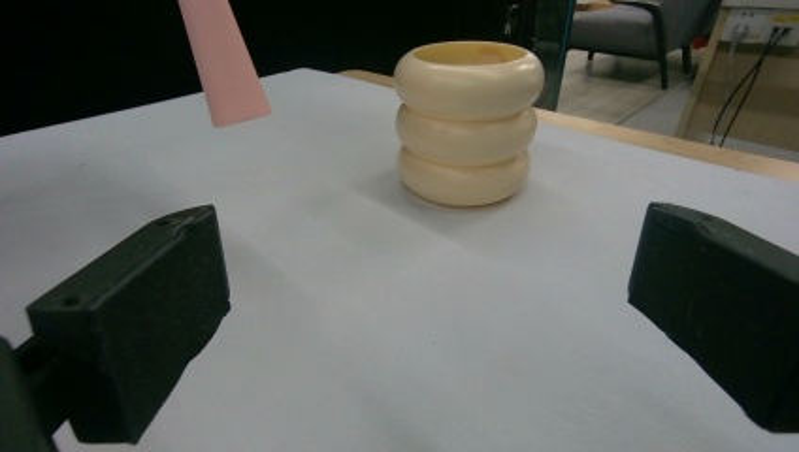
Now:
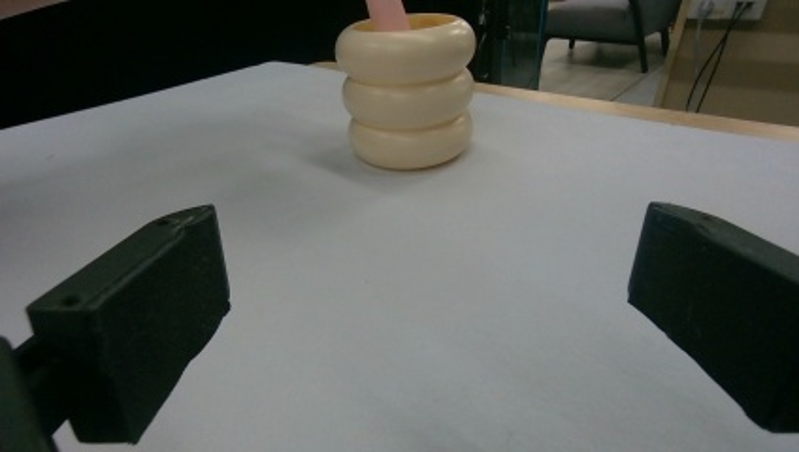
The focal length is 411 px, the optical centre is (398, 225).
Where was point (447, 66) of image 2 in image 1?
[512, 105]
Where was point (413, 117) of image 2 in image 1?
[472, 154]
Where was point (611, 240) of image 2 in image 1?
hidden
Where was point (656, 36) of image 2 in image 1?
[678, 53]
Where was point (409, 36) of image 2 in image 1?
[475, 71]
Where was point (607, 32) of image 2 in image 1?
[629, 47]
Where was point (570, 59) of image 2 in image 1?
[588, 71]
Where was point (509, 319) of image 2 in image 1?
[594, 401]
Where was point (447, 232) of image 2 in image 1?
[511, 285]
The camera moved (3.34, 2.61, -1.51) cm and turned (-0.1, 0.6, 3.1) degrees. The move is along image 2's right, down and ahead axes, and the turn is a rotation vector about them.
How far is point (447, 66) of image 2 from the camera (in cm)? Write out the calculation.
Same point in image 1: (512, 105)
Lens distortion: small
Corrected for the turn = (512, 105) rotated by (0.1, -0.6, -3.1) degrees = (501, 99)
Parallax in x = 501 - 447 = 54 px
Pixels from centre = 501 - 398 = 103 px
Depth = (focal length · move right - pixels from centre · move ahead) / parallax = (411 · 3.34 - 103 · (-1.51)) / 54 = (1372.74 - (-155.53)) / 54 = 1528.27 / 54 = 28.3 cm
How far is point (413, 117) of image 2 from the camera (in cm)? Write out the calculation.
Same point in image 1: (472, 154)
Lens distortion: small
Corrected for the turn = (472, 154) rotated by (0.1, -0.6, -3.1) degrees = (464, 150)
Parallax in x = 464 - 413 = 51 px
Pixels from centre = 464 - 398 = 66 px
Depth = (focal length · move right - pixels from centre · move ahead) / parallax = (411 · 3.34 - 66 · (-1.51)) / 51 = (1372.74 - (-99.66)) / 51 = 1472.4 / 51 = 28.9 cm
